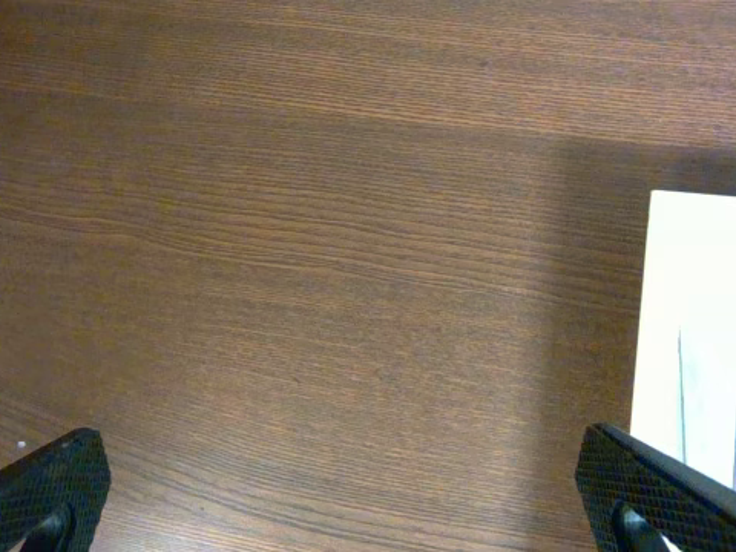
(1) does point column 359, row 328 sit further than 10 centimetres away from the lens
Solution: yes
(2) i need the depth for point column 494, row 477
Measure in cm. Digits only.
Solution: 30.4
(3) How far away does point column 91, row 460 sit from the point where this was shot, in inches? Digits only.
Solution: 3.5
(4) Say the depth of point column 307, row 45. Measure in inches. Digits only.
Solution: 13.4
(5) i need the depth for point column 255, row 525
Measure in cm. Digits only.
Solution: 31.6
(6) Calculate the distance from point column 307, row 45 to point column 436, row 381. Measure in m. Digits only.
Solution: 0.241
